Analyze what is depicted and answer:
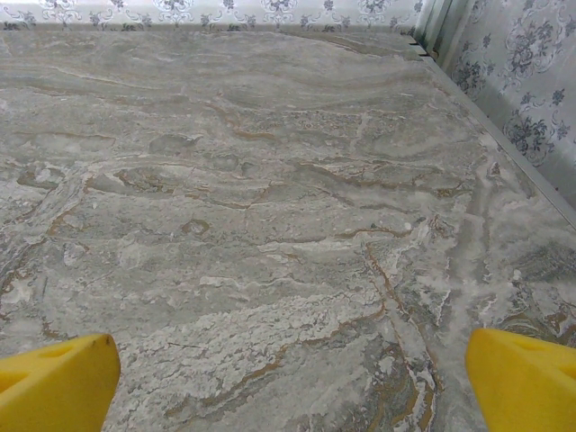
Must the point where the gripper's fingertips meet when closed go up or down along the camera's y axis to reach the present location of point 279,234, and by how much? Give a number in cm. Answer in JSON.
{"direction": "up", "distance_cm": 2.5}

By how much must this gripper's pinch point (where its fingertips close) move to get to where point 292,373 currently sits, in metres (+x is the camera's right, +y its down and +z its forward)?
(0.000, 0.032, 0.057)

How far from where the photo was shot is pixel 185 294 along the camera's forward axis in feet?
0.557

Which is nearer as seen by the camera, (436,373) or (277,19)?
(436,373)

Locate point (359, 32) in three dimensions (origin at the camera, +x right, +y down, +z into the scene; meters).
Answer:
(0.080, -0.209, 0.398)

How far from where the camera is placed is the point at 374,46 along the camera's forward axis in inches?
14.82

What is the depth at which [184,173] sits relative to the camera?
22.4 centimetres

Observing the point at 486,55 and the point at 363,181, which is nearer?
the point at 363,181

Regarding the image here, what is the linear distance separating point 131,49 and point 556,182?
41.2cm

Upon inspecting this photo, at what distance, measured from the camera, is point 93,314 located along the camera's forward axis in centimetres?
16.0

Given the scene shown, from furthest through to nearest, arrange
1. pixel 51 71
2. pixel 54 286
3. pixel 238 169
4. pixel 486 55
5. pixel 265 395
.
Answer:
pixel 486 55, pixel 51 71, pixel 238 169, pixel 54 286, pixel 265 395

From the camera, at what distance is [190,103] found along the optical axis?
0.906 ft

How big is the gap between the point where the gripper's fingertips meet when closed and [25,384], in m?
0.058

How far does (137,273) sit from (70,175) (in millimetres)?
90

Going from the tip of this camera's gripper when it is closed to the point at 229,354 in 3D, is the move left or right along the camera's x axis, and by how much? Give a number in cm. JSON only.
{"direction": "left", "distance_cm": 2.7}

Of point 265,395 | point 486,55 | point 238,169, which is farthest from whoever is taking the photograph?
point 486,55

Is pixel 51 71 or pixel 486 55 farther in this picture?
pixel 486 55

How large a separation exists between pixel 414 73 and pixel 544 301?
0.801 ft

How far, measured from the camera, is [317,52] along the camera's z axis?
0.354 meters

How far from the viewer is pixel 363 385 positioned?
149mm

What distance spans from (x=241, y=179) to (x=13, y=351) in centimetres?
14.1

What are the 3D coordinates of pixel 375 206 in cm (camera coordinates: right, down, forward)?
(5.4, -0.6, 21.9)

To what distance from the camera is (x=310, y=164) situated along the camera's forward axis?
0.240 m

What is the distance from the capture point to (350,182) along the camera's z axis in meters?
0.231

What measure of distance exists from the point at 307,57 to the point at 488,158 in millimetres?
193

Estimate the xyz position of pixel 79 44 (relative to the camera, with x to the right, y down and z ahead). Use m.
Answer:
(-0.196, -0.161, 0.325)

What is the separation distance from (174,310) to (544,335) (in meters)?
0.180
